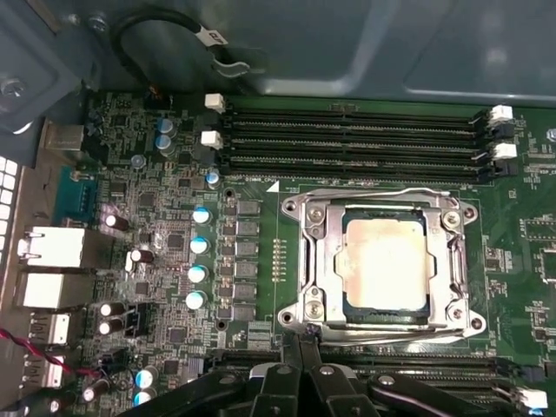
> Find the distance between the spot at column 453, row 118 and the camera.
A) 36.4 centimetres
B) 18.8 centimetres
B
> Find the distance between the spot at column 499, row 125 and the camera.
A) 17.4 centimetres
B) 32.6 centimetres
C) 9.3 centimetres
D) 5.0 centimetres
A
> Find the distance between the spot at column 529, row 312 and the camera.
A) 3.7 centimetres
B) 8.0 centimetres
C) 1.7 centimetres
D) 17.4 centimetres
D
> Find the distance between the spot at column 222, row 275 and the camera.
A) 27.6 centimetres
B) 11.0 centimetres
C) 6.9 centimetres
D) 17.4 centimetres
D
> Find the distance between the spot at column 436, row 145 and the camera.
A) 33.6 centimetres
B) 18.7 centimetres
B
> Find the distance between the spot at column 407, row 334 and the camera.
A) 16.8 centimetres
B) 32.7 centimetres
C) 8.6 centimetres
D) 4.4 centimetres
A
